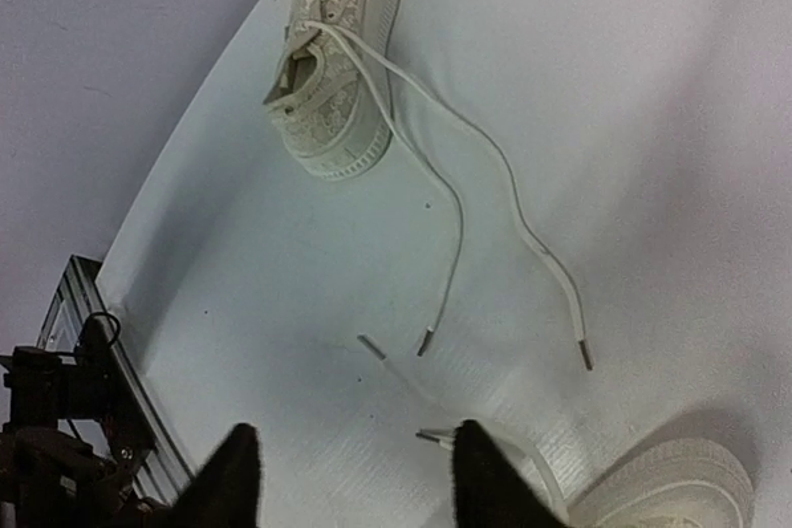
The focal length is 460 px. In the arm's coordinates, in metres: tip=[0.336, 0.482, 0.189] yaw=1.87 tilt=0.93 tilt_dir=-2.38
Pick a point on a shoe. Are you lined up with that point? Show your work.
Shoe: pixel (324, 113)
Going straight down, the gripper lands at: (526, 385)
Offset right in the image ≈ -0.102 m
Offset up in the image ≈ 0.179 m
Image right, in the arm's axes = (cos(yaw), sin(yaw)) = (cos(1.87), sin(1.87)) = (-0.295, 0.956)
Image up, in the arm's axes = (-sin(yaw), cos(yaw)) = (-0.956, -0.295)
Move = offset right × image right + offset up × image up = -0.102 × (-0.295, 0.956) + 0.179 × (-0.956, -0.295) = (-0.141, -0.150) m
Goal = tip + move = (0.336, 0.482) + (-0.141, -0.150) = (0.195, 0.332) m
Distance to move = √((-0.141)² + (-0.150)²) = 0.206 m
Lined up (within 0.02 m)? 0.206 ≥ 0.02, so no
